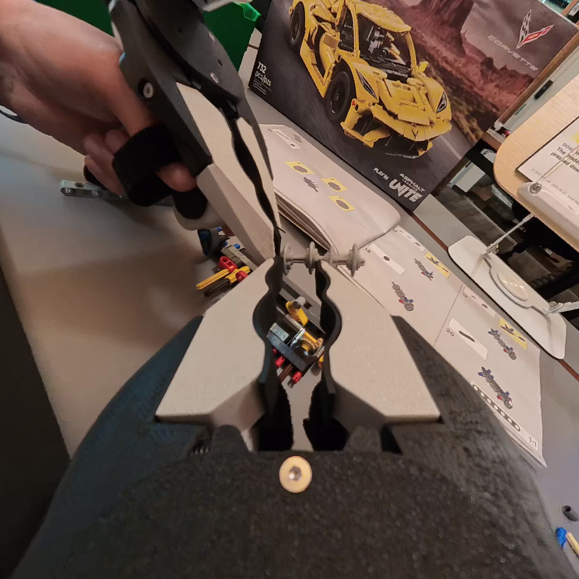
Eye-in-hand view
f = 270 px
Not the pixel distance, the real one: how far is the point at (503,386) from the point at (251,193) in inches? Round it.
13
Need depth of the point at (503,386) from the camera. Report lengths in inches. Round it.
11
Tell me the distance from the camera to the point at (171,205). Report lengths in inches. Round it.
10
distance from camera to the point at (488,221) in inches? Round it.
123
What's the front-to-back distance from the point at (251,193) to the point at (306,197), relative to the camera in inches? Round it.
7
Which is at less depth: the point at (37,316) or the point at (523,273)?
point at (37,316)
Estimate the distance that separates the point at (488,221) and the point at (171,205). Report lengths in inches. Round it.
154
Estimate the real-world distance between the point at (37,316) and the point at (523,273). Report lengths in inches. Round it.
125
